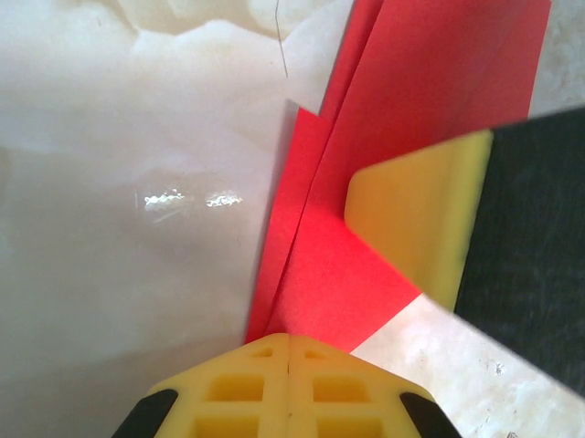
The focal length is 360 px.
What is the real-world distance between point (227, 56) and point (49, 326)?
6.8 cm

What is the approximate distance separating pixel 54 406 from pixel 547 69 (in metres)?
0.21

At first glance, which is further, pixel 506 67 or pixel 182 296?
pixel 506 67

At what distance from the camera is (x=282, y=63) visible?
90 millimetres

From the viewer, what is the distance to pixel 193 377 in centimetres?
6.8

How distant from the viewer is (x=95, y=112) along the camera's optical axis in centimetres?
7.0

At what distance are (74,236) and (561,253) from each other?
8.5cm

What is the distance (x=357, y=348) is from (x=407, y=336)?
2.1cm

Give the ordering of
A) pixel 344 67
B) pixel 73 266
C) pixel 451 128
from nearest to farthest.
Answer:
pixel 73 266
pixel 344 67
pixel 451 128

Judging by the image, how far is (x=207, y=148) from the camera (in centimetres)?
8.2

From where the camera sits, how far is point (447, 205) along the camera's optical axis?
6.1cm

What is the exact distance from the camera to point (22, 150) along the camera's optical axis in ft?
0.21

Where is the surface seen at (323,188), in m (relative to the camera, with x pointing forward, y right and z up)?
(0.097, 0.010, 0.009)

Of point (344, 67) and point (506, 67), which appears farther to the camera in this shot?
point (506, 67)

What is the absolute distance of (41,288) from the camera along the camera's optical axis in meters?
0.07

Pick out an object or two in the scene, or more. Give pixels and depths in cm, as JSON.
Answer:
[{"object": "red paper", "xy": [412, 91], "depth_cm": 11.2}]

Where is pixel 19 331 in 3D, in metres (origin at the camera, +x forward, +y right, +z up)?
(0.067, -0.050, -0.021)

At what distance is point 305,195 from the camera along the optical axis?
0.10 meters
